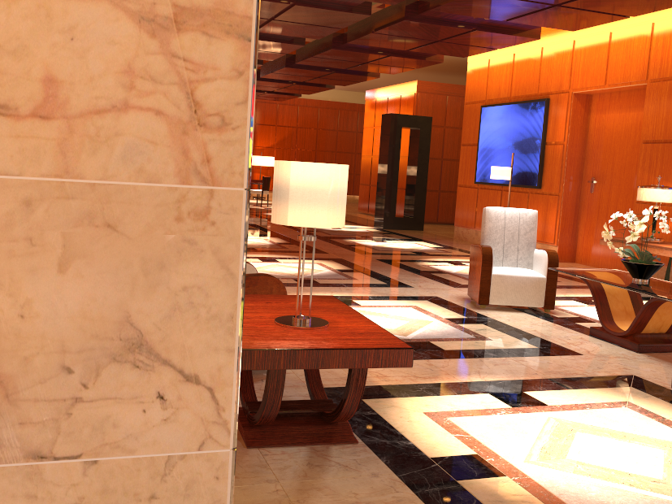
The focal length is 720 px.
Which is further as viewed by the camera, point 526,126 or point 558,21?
point 526,126

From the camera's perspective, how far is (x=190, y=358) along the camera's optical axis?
62.6 inches

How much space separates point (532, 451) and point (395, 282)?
16.1 feet

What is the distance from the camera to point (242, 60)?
1542mm

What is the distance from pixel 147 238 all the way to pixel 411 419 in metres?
2.49

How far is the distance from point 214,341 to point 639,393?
363 cm

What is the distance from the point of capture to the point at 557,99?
37.6 ft

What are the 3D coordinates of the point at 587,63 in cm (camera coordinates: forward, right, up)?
(1083, 375, 281)

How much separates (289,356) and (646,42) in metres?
8.76

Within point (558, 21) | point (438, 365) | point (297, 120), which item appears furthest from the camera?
point (297, 120)

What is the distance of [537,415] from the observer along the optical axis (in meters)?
3.91

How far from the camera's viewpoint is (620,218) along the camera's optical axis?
10644 mm

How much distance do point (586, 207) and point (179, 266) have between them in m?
10.7

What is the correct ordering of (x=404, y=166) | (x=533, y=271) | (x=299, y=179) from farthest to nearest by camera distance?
(x=404, y=166) → (x=533, y=271) → (x=299, y=179)

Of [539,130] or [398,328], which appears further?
[539,130]

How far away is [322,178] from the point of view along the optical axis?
3.08 metres

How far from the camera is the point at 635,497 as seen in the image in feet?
9.75

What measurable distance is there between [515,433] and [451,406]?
44 cm

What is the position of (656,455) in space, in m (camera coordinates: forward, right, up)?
(3.46, 1.52, -0.96)

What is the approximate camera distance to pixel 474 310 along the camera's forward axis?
688 centimetres

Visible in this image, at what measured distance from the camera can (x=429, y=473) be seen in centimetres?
306

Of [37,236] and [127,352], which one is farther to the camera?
[127,352]

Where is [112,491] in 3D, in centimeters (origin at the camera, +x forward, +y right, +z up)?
(157, -49, -52)
